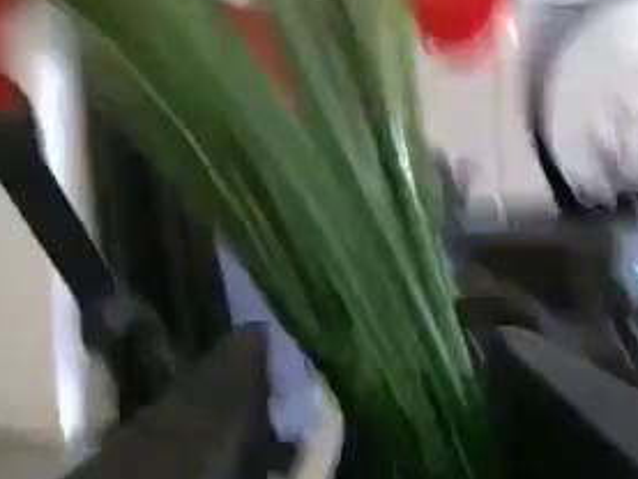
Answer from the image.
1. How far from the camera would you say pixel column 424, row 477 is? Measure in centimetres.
About 10.0 centimeters.
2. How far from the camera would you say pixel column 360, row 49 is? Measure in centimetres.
About 10.4 centimeters.
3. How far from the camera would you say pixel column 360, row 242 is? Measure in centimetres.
About 10.1 centimeters.
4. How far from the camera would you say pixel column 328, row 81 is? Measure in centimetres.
About 10.3 centimeters.
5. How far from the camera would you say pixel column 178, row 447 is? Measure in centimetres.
About 6.8 centimeters.
